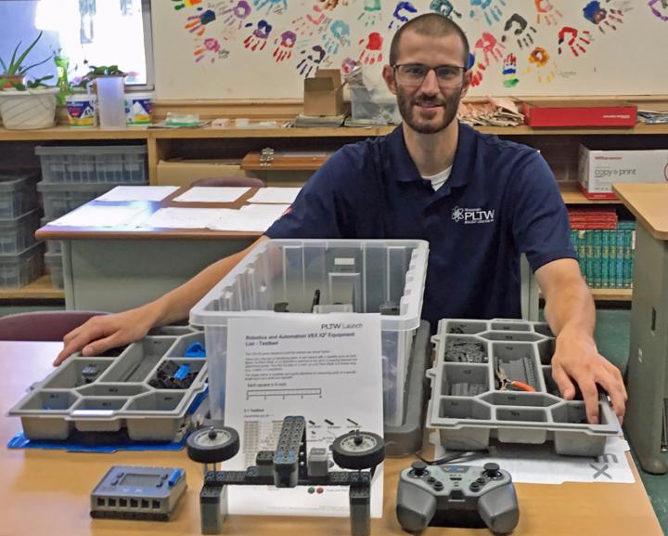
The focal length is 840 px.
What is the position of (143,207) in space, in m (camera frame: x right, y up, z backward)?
(-0.71, 0.23, -3.12)

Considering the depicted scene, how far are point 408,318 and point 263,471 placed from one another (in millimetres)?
294

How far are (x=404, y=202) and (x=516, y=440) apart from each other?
0.84 meters

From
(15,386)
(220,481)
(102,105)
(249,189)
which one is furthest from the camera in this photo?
(102,105)

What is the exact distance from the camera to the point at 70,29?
14.5 ft

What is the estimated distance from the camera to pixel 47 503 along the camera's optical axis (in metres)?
1.11

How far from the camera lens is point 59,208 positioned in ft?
13.6

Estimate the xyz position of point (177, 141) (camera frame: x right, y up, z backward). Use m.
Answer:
(-0.82, 0.66, -4.37)

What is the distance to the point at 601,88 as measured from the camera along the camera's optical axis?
13.5ft

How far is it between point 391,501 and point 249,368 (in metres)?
0.26

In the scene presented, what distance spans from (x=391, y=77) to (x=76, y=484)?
1.14 metres

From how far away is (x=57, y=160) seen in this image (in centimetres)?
412

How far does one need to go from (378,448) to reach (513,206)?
38.6 inches

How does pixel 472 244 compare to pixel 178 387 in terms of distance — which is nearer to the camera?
pixel 178 387

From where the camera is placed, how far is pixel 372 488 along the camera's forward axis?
3.66ft

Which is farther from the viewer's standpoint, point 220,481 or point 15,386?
point 15,386

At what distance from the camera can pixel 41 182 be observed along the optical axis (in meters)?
4.12

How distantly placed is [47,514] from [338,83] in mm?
3173

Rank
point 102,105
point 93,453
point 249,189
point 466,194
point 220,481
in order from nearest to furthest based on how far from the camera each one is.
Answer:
point 220,481 → point 93,453 → point 466,194 → point 249,189 → point 102,105

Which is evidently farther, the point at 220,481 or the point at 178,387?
the point at 178,387

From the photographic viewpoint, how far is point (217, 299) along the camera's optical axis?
1.28 m

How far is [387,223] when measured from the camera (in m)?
1.93

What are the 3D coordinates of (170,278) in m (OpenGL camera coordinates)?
(-0.56, -0.04, -2.87)
